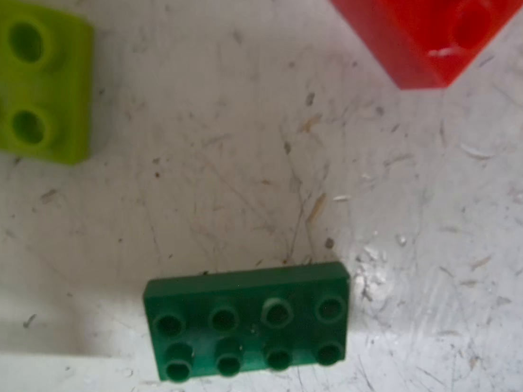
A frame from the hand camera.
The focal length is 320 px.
Should a centred tool travel away from or towards the right side of the frame to grab the small red lego brick at (425, 4)?
Towards.

Would a camera move just long enough to touch the green brick at (236, 322) be too short to touch the small red lego brick at (425, 4)?
No.

Using a camera frame where z increases straight out from the lens, is the z value of the small red lego brick at (425, 4) smaller than that of the green brick at (236, 322)?
Yes.

If the small red lego brick at (425, 4) is towed to the right on screen, is it being pulled toward the green brick at (236, 322)?
No.

